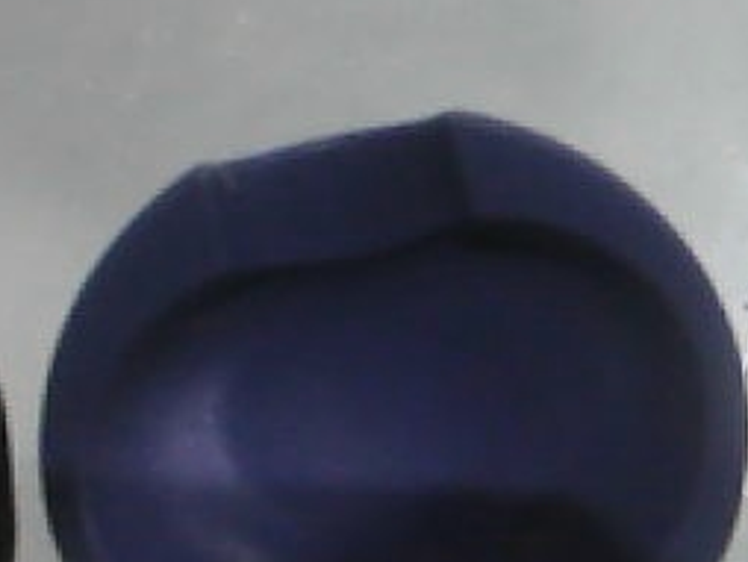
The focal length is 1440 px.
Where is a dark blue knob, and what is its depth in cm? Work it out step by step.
Pixel: (396, 436)
Edge pixels: (48, 517), (740, 359)
Size in pixels = sqrt((740 - 48)**2 + (517 - 359)**2) = 710 px
Actual size ~ 5.9 cm
Distance = focal length * actual size / size in pixels = 1440 * 5.9 / 710 = 12.0 cm
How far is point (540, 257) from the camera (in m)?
0.120
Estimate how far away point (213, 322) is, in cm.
11.8
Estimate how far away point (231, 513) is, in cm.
12.0
